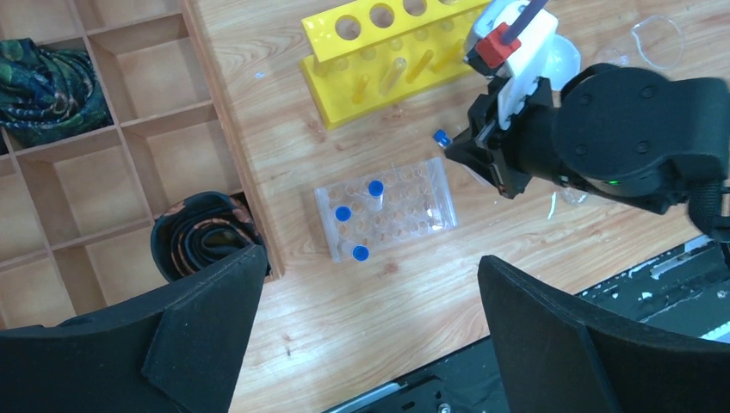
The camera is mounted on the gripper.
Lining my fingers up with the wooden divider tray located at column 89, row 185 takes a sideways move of 274 millimeters to the left.
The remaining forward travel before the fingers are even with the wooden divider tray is 159 millimeters.
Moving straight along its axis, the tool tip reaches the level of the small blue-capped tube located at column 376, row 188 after 138 millimeters.
